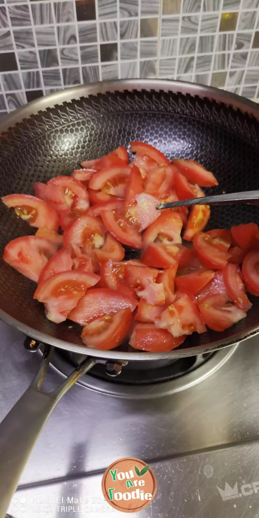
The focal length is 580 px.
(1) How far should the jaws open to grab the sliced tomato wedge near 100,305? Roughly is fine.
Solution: 3cm
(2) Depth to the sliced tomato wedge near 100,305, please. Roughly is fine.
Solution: 52cm
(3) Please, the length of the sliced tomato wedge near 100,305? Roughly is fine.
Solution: 6cm
